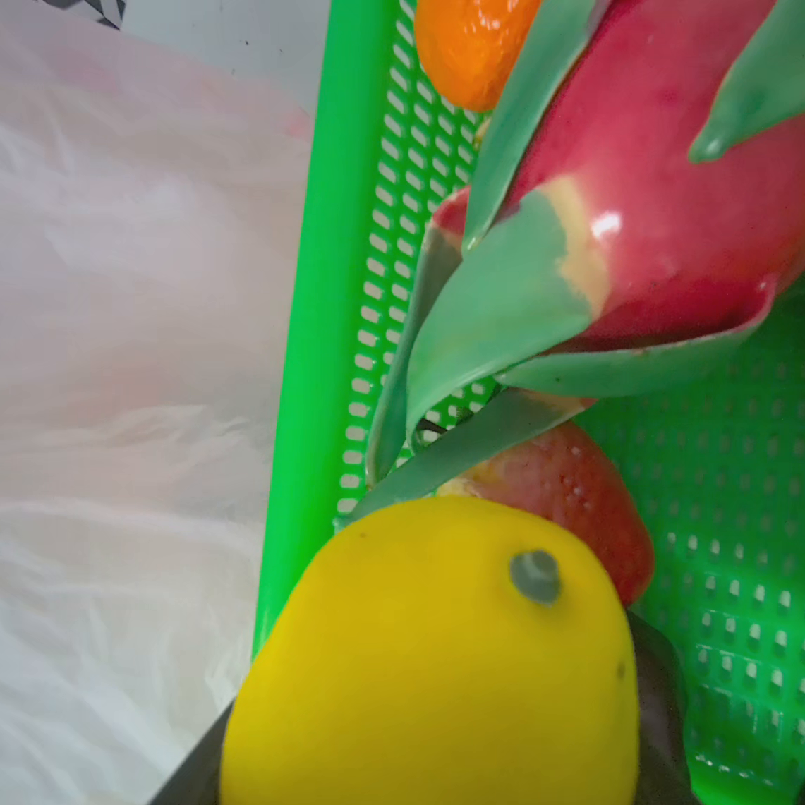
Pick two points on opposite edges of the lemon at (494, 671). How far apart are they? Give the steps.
Physical size ≈ 6.0 cm
Endpoints: (251, 671), (636, 671)
Size in pixels = 636 - 251 = 385 px
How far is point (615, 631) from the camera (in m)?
0.074
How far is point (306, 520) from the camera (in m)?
0.145
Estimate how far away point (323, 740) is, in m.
0.066
